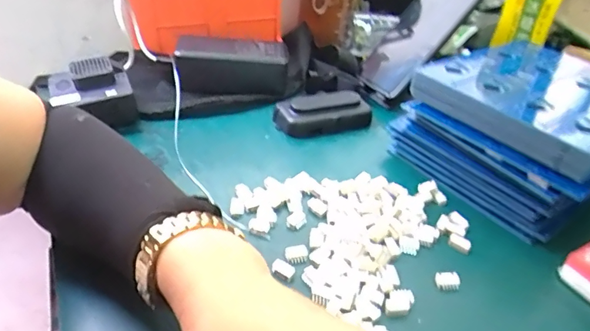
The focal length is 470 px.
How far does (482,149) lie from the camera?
0.394m

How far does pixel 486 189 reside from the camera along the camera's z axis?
1.332 feet

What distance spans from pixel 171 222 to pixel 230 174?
0.613 feet

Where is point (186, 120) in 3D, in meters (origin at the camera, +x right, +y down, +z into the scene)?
(-0.118, -0.049, 0.505)

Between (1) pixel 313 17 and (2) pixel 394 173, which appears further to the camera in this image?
(1) pixel 313 17

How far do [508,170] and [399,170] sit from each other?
0.383 feet

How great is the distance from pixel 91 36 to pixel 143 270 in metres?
0.436

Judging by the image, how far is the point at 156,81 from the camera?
1.817 feet

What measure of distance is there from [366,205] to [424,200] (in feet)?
0.187

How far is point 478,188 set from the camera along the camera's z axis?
0.414m

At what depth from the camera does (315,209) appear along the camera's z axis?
0.399 metres

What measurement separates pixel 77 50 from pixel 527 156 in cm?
51.7

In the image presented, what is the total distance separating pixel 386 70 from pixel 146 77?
1.471ft

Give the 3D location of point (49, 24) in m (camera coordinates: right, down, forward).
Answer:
(-0.304, -0.174, 0.566)

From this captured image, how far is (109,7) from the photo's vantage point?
560 mm

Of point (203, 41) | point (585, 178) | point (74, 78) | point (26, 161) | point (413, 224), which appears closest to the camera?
point (26, 161)

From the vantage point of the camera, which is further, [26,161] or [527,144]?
[527,144]

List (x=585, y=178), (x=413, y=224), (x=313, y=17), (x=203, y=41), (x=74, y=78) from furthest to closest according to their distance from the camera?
(x=313, y=17) → (x=203, y=41) → (x=74, y=78) → (x=413, y=224) → (x=585, y=178)

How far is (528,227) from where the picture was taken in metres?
0.385

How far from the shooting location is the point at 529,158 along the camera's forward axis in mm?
373

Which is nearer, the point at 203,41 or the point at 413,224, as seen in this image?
the point at 413,224

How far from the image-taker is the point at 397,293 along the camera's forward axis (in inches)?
12.76

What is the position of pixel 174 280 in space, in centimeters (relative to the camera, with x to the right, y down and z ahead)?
(-5.7, 5.4, 22.0)
